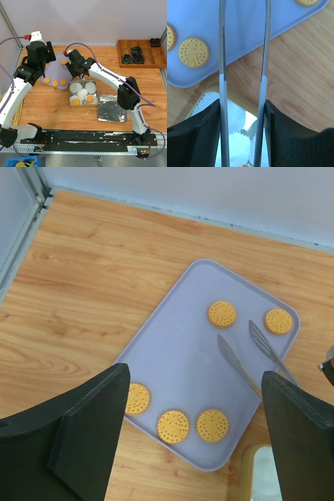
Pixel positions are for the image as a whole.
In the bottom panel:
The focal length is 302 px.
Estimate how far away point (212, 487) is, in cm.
42.5
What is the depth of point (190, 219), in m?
0.58
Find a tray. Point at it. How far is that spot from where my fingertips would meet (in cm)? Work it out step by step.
Where the fingertips would meet: pixel (194, 374), depth: about 14.9 cm
Tray: pixel (181, 355), depth: about 48.5 cm
Ahead = object depth - fingertip depth = 48.5 - 14.9 = 33.6 cm
Right of the fingertips: about -2.3 cm
Down from the fingertips: about 1.1 cm
Distance = sqrt(ahead^2 + right^2 + down^2) = sqrt(33.6^2 + (-2.3)^2 + 1.1^2) = 33.7 cm
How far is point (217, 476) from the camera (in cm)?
43.1
